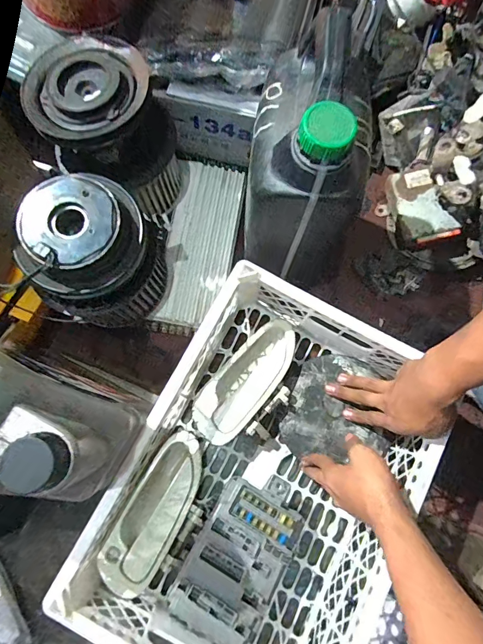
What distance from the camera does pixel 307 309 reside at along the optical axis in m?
0.510

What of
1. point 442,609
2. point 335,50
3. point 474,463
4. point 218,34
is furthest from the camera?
point 474,463

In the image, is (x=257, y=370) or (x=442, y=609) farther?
(x=257, y=370)

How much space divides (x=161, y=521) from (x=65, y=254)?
1.113 feet

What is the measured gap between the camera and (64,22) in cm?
46.4

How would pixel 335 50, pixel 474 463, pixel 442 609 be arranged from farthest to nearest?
pixel 474 463
pixel 335 50
pixel 442 609

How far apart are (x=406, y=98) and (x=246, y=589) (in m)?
0.736

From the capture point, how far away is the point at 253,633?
44.7 cm

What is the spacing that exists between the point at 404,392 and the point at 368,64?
0.543 meters

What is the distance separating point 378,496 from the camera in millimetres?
391

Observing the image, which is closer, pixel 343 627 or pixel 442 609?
pixel 442 609

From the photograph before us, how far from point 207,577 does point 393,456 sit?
10.97 inches

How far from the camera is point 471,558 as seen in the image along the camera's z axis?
553 millimetres

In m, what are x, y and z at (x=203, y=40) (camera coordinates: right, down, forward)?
(-0.046, -0.345, 0.483)

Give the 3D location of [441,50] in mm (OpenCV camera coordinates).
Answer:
(327, -444, 647)

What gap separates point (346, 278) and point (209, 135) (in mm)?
300

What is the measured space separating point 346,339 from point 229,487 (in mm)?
248

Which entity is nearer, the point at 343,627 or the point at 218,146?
the point at 343,627

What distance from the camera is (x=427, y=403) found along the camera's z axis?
0.412m

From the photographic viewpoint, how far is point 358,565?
0.475 metres

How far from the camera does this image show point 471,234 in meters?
0.590

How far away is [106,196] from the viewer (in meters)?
0.404

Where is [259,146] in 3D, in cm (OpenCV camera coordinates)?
(1.8, -18.1, 40.6)
